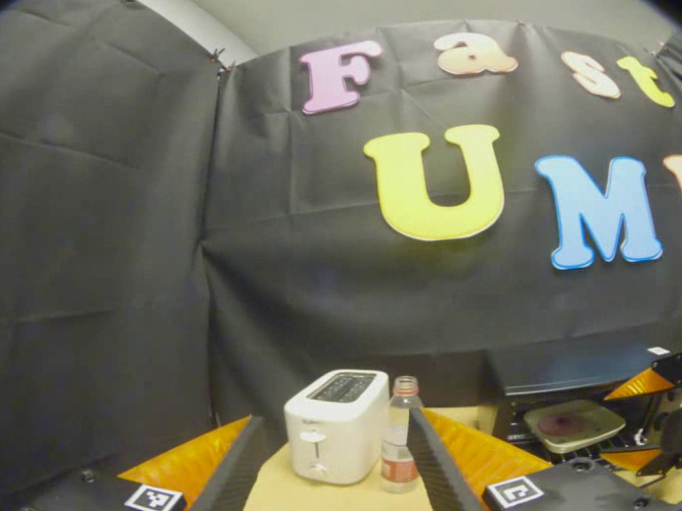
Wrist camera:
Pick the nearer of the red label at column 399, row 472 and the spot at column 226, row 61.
Closer: the red label at column 399, row 472

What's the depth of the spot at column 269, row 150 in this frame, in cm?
About 91.8 cm from the camera.

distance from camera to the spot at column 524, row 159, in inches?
It's roughly 26.7 in from the lens.

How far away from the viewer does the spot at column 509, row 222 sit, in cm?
That's 67.3 cm.

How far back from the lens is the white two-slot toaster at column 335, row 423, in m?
Its depth is about 0.386 m.

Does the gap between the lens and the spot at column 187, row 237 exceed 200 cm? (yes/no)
No.

